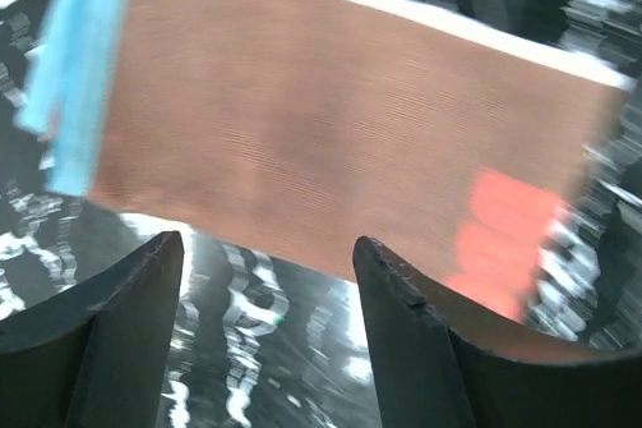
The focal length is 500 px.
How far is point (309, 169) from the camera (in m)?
0.23
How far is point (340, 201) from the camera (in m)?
0.23
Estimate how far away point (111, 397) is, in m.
0.09
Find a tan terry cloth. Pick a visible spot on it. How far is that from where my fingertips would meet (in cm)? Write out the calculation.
Where the fingertips would meet: pixel (268, 252), depth: about 14.9 cm
Tan terry cloth: pixel (289, 119), depth: about 22.0 cm
Ahead = object depth - fingertip depth = 22.0 - 14.9 = 7.1 cm
Right of the fingertips: about 0.8 cm
Down from the fingertips: about -4.9 cm
Distance = sqrt(ahead^2 + right^2 + down^2) = sqrt(7.1^2 + 0.8^2 + (-4.9)^2) = 8.7 cm
